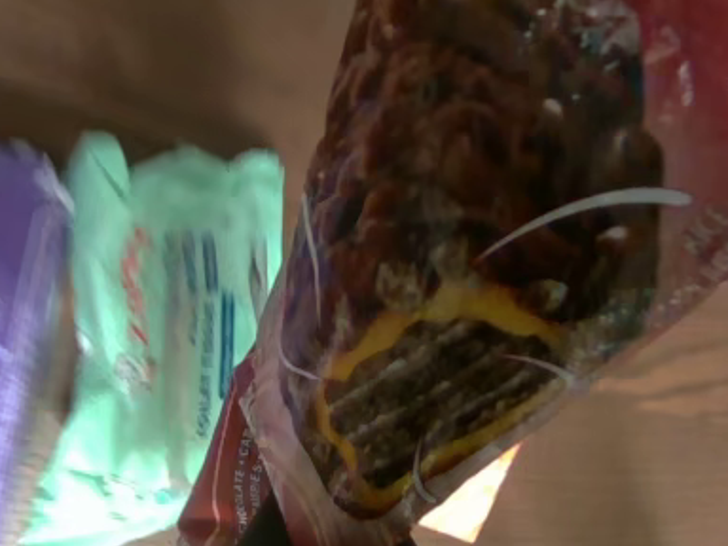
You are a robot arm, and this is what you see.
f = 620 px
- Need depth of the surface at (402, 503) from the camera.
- about 6.5 centimetres
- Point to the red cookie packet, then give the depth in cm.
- (507, 239), 6.2 centimetres
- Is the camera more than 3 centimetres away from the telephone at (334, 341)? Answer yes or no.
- telephone not found
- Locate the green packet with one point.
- (165, 334)
